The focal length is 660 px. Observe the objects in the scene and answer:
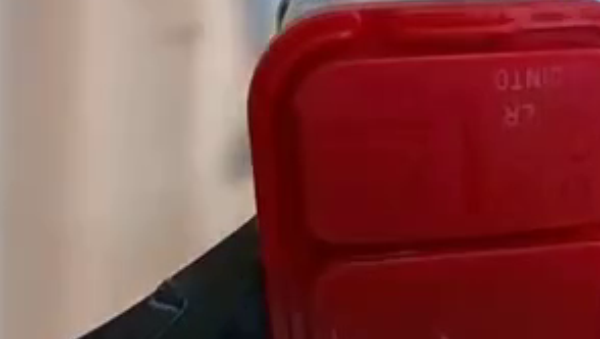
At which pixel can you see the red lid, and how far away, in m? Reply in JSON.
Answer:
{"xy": [452, 146], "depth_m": 0.071}

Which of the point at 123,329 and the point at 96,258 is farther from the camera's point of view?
the point at 96,258

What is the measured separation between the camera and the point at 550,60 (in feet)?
0.22

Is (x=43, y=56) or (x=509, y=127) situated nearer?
(x=509, y=127)

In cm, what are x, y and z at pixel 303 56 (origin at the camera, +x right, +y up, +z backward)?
(0.0, 1.2, -6.9)

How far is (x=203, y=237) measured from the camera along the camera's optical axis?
0.884 feet

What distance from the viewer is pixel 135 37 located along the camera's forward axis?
272mm

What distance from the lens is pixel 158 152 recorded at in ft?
0.88

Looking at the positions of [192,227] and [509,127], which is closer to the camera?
[509,127]

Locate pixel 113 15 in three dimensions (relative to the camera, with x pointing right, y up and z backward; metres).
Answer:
(-0.073, 0.061, -0.271)

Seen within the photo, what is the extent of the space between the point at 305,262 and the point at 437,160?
0.02 metres

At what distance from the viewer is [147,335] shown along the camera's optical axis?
67mm

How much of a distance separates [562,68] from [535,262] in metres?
0.02

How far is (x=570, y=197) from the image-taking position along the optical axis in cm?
7.2

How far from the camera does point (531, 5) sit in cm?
6.8

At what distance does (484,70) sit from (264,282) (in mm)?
35

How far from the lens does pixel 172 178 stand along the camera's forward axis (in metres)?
0.27
